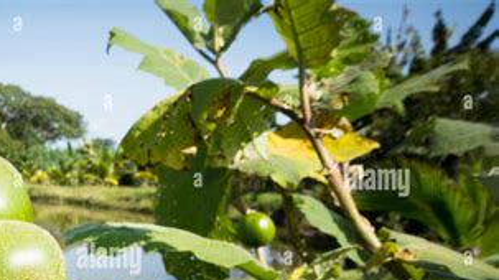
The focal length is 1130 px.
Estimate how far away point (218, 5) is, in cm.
87.7
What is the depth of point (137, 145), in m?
0.947
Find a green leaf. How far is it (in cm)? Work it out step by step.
Position in the image: (172, 244)
Endpoints: (68, 231), (275, 272)
Size in the image = √((275 - 68)² + (272 - 231)²) = 211 px
Real size ≈ 14.3 cm
Distance from the camera = focal length · real size / size in the image = 1130 · 14.3 / 211 = 76.6 cm
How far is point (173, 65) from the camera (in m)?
0.934
